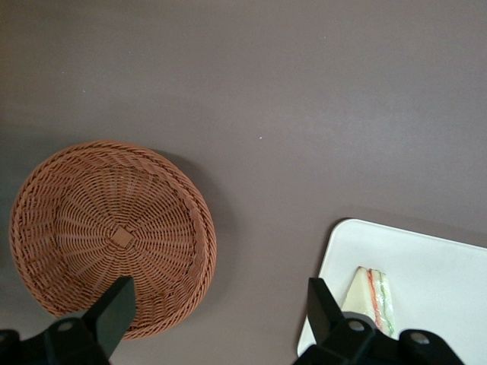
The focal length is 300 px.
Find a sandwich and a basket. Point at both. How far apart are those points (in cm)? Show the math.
Sandwich: at (374, 300), depth ≈ 43.7 cm
Basket: at (114, 236), depth ≈ 44.6 cm
Gap in the image plane ≈ 40.1 cm
Depth gap = 44.6 - 43.7 = 0.9 cm
Straight-line distance = sqrt(gap in the image plane^2 + depth gap^2) = sqrt(40.1^2 + 0.9^2) = 40.1 cm
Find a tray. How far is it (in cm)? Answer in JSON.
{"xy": [426, 266], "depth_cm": 46.4}
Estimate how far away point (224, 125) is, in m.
0.432
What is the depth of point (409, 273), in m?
0.467
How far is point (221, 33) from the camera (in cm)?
41.1
